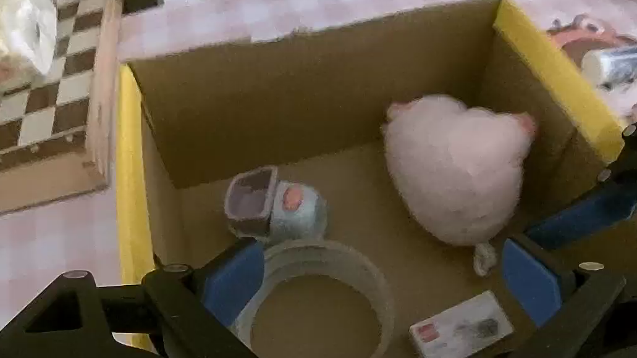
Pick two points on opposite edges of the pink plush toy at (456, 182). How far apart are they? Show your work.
True span ≈ 8.3 cm
Endpoints: (387, 166), (519, 198)
Span in pixels = √((519 - 387)² + (198 - 166)²) = 136 px
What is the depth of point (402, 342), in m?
0.247
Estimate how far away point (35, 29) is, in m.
0.281
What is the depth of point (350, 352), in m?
0.241
